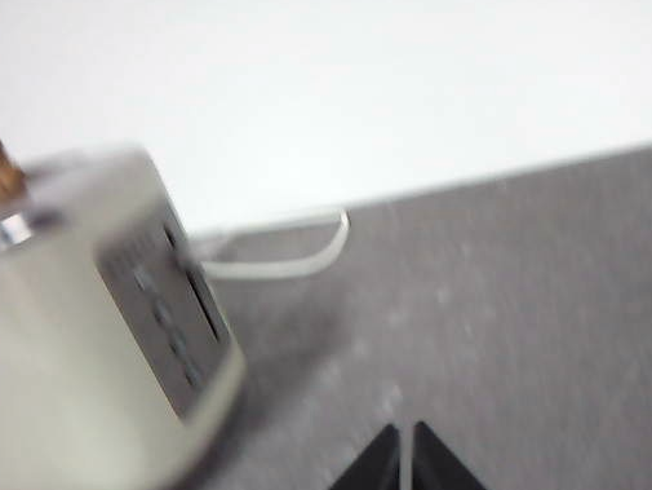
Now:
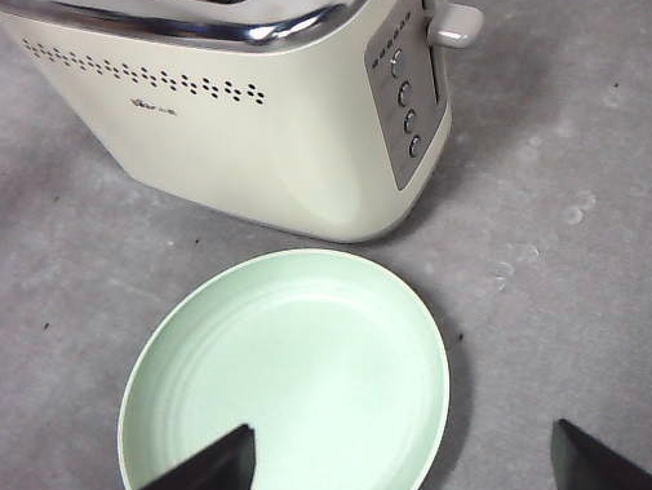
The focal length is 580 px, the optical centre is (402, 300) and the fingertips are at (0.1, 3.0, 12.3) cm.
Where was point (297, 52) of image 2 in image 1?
[19, 262]
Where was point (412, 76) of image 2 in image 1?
[170, 299]
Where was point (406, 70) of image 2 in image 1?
[158, 289]
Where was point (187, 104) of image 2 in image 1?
out of view
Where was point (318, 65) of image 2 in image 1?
[46, 274]
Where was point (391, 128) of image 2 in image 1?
[151, 344]
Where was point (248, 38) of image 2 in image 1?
out of view
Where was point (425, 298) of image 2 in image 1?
out of view
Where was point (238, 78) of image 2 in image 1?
out of view
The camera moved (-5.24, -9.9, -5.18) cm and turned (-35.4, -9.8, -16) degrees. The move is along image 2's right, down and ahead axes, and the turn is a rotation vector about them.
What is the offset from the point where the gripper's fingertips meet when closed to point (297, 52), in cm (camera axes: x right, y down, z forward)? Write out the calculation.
In image 1: (19, 262)
Lens distortion: small
Corrected for the turn = (19, 262) rotated by (35.4, 9.8, 16) degrees = (136, -271)
Parallax in y = -271 - 52 = -323 px
Pixels from centre = -271 - 300 = -571 px
Depth = (focal length × move down - pixels from centre × move ahead) / parallax = (580 × (-9.9) - (-571) × (-5.18)) / (-323) = (-5742 - 2957.78) / (-323) = -8699.78 / (-323) = 26.9 cm
Right of the camera = (x - centre x) × depth / focal length = (297 - 402) × 26.9 / 580 = -4.9 cm
Down from the camera = (y - centre y) × depth / focal length = (52 - 300) × 26.9 / 580 = -11.5 cm
From the fingertips = (right, down, depth) - fingertips = (-4.9, -11.5, 26.9) - (0.1, 3.0, 12.3) = (-5.0, -14.5, 14.6) cm
Would closing now pinch that exact spot? no
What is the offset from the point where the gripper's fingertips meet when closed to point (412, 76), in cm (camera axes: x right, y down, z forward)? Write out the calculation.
In image 1: (170, 299)
Lens distortion: small
Corrected for the turn = (170, 299) rotated by (35.4, 9.8, 16) degrees = (305, -167)
Parallax in y = -167 - 76 = -243 px
Pixels from centre = -167 - 300 = -467 px
Depth = (focal length × move down - pixels from centre × move ahead) / parallax = (580 × (-9.9) - (-467) × (-5.18)) / (-243) = (-5742 - 2419.06) / (-243) = -8161.06 / (-243) = 33.6 cm
Right of the camera = (x - centre x) × depth / focal length = (412 - 402) × 33.6 / 580 = 0.6 cm
Down from the camera = (y - centre y) × depth / focal length = (76 - 300) × 33.6 / 580 = -13.0 cm
From the fingertips = (right, down, depth) - fingertips = (0.6, -13.0, 33.6) - (0.1, 3.0, 12.3) = (0.5, -16.0, 21.3) cm
Would closing now pinch that exact spot? no
